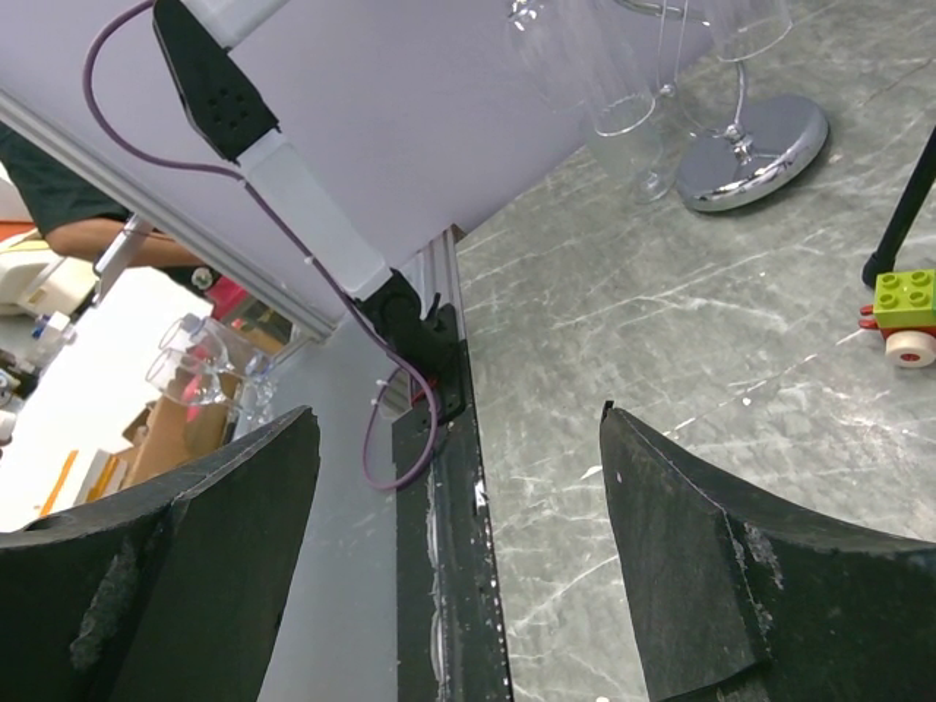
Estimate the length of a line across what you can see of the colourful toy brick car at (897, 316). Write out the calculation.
True size: about 6.0 cm
Opposite edges: (897, 274), (897, 364)
Size in pixels = 364 - 274 = 90 px
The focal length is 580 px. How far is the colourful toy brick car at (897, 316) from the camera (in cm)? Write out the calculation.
Depth = focal length * true size / size in pixels = 580 * 6.0 / 90 = 38.7 cm
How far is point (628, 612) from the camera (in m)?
0.416
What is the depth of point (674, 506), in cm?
9.1
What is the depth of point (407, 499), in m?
0.639
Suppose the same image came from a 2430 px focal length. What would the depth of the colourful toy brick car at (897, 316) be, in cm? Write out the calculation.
Depth = focal length * true size / size in pixels = 2430 * 6.0 / 90 = 162.0 cm
